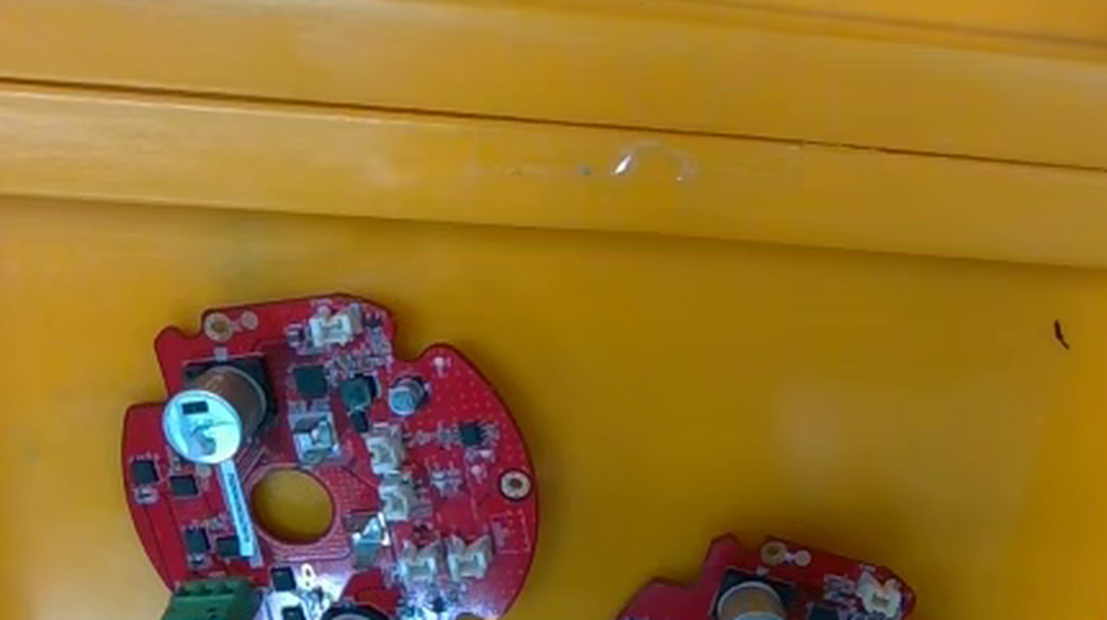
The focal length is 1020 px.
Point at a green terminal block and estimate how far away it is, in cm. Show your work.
Position in the image: (225, 608)
Opposite edges: (164, 615), (259, 606)
Apparent size = √((259 − 164)² + (615 − 606)²) = 95 px
Actual size ≈ 2.0 cm
Depth = focal length × actual size / apparent size = 1020 × 2.0 / 95 = 21.5 cm
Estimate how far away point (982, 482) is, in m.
0.248
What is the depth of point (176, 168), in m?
0.141
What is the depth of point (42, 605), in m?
0.235
